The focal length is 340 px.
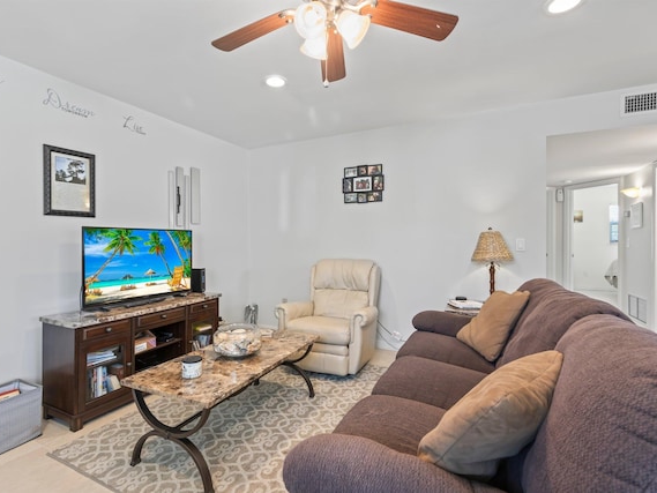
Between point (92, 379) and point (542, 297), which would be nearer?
point (542, 297)

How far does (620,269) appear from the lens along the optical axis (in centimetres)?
512

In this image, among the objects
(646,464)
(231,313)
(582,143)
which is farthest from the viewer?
(231,313)

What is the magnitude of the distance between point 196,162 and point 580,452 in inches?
151

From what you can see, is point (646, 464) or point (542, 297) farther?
point (542, 297)

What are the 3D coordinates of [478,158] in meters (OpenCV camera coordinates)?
(1.45, -0.85, 3.37)

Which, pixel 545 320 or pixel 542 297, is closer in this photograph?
pixel 545 320

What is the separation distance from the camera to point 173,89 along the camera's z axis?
8.89ft

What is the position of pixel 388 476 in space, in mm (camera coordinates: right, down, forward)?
(155, 600, 900)

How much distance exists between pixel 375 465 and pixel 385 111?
3.02 meters

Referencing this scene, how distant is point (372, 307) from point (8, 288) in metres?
2.80

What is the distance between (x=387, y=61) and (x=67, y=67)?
2239 mm

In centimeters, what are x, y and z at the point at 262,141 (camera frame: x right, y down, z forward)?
(-81, -129, 416)

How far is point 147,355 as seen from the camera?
2785 mm

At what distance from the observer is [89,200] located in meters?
2.66

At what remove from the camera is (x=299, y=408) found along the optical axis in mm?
2410

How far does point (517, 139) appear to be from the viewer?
322 cm

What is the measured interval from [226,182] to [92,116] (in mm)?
1603

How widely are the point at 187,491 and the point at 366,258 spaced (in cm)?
271

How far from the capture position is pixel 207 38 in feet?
6.69

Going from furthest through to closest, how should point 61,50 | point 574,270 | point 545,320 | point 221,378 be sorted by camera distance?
point 574,270 → point 61,50 → point 221,378 → point 545,320

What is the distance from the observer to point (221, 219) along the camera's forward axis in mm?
4037

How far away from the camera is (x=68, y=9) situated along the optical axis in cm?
176
